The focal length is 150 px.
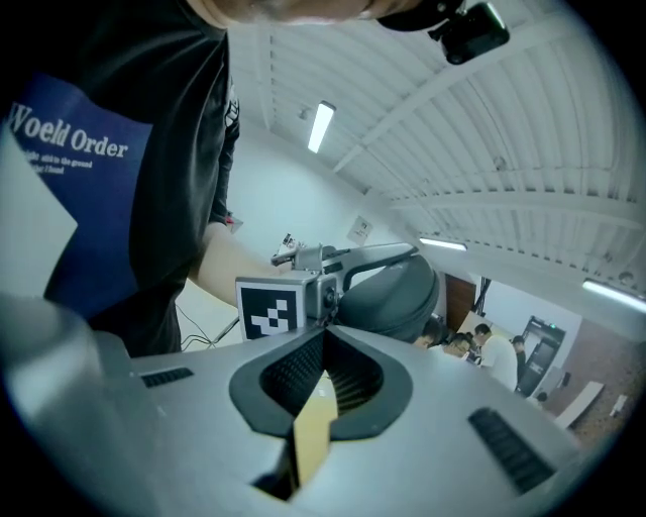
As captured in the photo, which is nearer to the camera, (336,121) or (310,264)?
(310,264)

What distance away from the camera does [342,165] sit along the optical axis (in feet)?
8.829

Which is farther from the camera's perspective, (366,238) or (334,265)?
(366,238)

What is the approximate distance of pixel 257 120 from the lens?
2524 mm

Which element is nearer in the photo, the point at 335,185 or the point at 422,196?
the point at 422,196

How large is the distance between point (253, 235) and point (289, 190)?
1211mm

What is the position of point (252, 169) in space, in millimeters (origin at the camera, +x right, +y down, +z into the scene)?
(-1516, -1747, 2755)

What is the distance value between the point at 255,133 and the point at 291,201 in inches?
68.45

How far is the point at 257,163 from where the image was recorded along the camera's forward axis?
2761 mm

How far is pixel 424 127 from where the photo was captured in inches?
48.09

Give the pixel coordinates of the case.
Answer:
(395,292)

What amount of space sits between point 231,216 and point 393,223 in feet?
12.158

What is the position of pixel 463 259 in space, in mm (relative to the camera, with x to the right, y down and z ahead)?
(3430, 145, 3027)

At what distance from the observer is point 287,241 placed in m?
3.171

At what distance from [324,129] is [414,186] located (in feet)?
5.892

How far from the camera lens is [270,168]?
2.848 m

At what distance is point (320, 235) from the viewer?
3.330m

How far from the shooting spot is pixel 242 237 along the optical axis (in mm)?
2962
